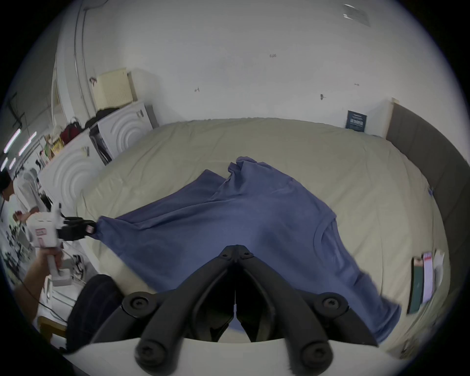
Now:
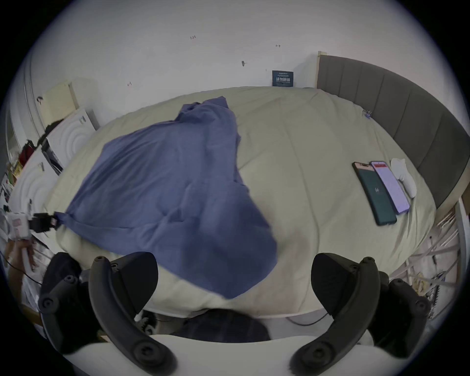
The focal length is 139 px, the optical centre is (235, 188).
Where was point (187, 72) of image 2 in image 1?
[263, 93]
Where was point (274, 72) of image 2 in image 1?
[349, 112]
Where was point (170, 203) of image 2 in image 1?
hidden
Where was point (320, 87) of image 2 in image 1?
[390, 139]
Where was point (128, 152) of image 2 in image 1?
[211, 193]
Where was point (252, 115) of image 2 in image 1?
[349, 184]
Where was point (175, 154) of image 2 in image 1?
[282, 227]
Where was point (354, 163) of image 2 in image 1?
[413, 258]
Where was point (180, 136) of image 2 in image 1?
[281, 197]
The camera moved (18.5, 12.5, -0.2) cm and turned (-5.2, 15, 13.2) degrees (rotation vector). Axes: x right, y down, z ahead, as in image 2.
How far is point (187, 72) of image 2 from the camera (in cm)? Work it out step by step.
Same point in image 1: (263, 93)
Lens distortion: too large to triangulate
Depth ≈ 78.2 cm
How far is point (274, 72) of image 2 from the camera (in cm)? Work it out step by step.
Same point in image 1: (349, 112)
Lens distortion: too large to triangulate
Depth ≈ 80.3 cm
